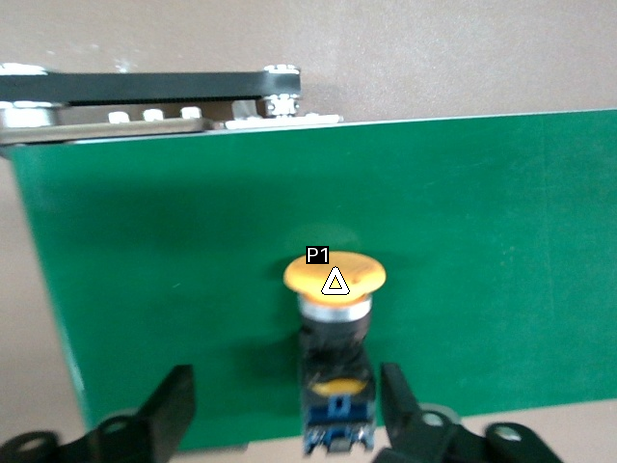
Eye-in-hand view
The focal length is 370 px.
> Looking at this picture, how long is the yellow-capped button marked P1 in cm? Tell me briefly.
Maybe 4.1 cm.
